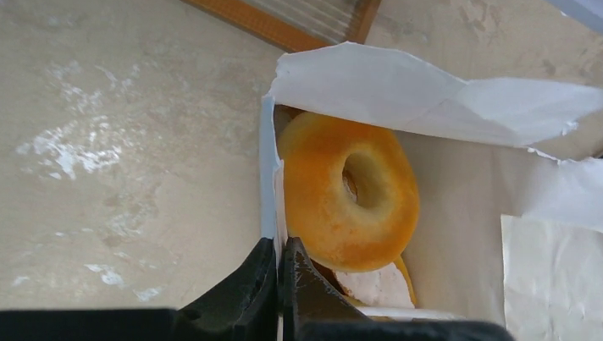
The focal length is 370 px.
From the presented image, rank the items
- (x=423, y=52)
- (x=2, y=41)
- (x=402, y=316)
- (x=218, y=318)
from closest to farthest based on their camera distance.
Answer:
(x=218, y=318), (x=402, y=316), (x=2, y=41), (x=423, y=52)

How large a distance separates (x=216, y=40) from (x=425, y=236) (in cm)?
25.4

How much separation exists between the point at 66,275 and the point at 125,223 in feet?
0.227

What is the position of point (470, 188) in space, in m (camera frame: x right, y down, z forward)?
(0.117, 0.012, 0.252)

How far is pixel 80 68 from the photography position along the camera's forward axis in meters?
0.316

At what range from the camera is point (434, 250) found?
0.261m

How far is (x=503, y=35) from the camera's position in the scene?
43.4 centimetres

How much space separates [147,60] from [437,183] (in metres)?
0.268

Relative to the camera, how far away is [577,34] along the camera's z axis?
0.465 m

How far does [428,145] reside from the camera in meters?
0.252

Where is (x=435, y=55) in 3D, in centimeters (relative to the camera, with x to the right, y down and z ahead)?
(15.0, -12.8, 41.1)

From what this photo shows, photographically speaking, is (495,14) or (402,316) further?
(495,14)

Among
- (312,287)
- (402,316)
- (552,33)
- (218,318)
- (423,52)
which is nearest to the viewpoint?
(218,318)

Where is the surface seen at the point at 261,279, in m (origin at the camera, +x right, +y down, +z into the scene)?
(-0.011, 0.029, 0.097)

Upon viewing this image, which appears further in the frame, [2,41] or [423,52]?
[423,52]

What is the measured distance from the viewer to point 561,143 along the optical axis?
0.474 metres

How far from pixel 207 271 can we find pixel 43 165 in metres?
0.173

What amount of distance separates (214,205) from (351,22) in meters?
0.228

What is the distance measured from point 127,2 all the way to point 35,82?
103mm

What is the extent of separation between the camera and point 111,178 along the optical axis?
0.330m

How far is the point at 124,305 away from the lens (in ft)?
1.122

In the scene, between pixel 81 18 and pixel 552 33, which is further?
pixel 552 33

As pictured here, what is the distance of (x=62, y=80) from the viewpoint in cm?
31.3
